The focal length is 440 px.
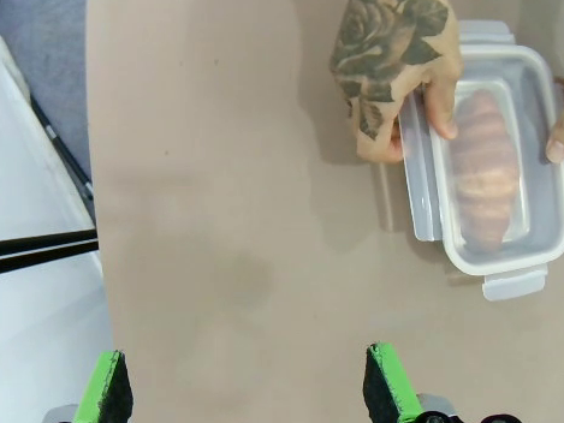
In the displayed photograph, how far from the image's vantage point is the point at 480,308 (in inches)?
15.76

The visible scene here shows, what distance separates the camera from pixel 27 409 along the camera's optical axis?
2.360ft

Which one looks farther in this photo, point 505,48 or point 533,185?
point 533,185

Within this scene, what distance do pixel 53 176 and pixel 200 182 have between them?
1074mm

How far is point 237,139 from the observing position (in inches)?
15.60

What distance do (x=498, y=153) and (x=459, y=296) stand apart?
0.144 m

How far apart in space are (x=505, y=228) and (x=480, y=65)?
15.6 centimetres

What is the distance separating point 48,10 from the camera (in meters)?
1.287

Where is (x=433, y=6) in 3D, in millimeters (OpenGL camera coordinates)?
(102, 140, -262)

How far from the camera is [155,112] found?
1.298 ft

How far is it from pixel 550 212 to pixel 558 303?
0.381ft

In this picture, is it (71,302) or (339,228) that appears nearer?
(339,228)

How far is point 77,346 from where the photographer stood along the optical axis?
0.996 metres

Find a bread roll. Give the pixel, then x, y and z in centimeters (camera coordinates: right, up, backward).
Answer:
(484, 172), at (17.9, 3.7, -35.9)

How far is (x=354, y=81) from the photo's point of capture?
0.305 meters

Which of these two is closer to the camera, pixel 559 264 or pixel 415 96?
pixel 415 96

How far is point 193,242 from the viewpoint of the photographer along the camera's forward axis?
40.0cm

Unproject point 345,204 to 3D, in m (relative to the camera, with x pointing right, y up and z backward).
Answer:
(0.059, 0.006, -0.398)
